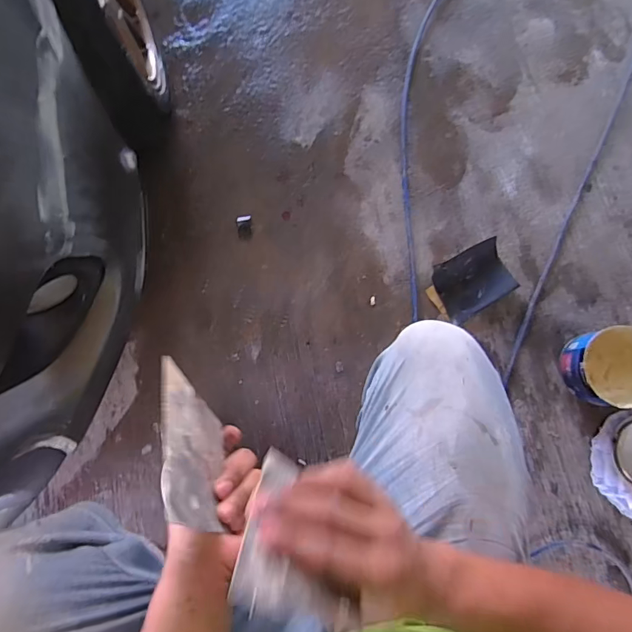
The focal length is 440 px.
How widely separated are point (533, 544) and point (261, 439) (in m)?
0.51

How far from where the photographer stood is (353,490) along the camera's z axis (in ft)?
0.98

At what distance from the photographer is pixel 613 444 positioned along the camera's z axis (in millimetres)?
763

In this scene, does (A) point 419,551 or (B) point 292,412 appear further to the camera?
(B) point 292,412

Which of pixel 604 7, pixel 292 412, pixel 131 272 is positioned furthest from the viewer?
pixel 604 7

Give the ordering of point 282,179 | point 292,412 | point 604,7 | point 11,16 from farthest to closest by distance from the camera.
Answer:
1. point 604,7
2. point 282,179
3. point 292,412
4. point 11,16

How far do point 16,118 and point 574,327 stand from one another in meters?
0.90

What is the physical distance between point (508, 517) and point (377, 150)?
722 mm

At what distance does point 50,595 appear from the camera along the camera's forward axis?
0.34 metres

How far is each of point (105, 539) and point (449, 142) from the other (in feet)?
2.96

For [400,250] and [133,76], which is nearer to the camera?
[133,76]

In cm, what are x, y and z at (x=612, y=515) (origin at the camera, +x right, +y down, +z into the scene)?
(51.5, 34.6, 75.7)

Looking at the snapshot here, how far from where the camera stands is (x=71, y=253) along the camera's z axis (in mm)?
469

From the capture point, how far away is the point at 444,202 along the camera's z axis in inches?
34.94

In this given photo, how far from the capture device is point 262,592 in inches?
9.53

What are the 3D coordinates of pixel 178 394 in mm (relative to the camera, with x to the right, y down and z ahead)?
(-119, 68, 377)

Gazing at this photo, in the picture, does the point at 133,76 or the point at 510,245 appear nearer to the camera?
the point at 133,76

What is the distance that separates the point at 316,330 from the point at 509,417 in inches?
15.91

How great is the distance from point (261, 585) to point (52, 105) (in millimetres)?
461

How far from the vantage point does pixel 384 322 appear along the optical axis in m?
0.82

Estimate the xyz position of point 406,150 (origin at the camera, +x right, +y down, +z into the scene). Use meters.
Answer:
(0.189, -0.345, 0.909)

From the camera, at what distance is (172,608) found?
318mm

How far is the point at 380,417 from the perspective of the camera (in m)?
0.52
